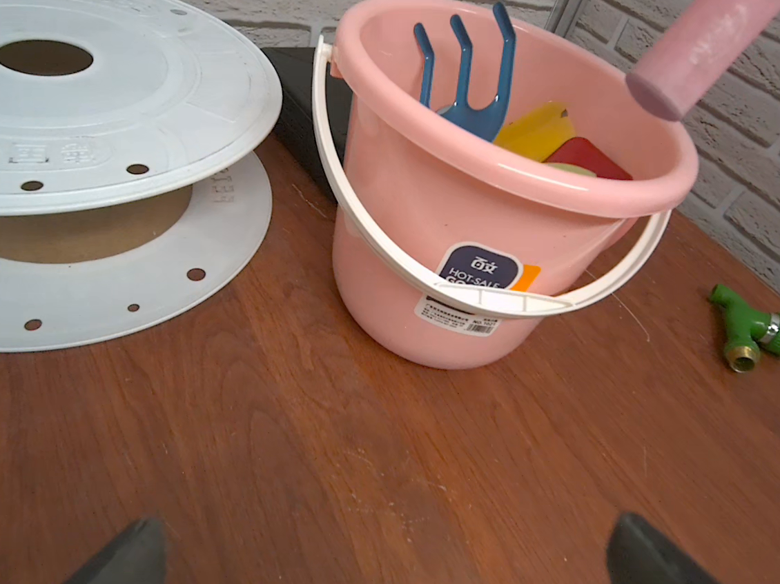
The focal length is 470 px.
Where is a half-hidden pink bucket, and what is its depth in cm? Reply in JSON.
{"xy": [470, 232], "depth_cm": 23.3}
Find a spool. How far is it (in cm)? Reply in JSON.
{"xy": [10, 125], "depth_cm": 24.9}
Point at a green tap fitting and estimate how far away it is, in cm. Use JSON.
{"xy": [778, 332], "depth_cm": 43.8}
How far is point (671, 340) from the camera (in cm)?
43.0
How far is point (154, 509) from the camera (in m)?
0.23
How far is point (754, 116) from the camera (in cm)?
55.6
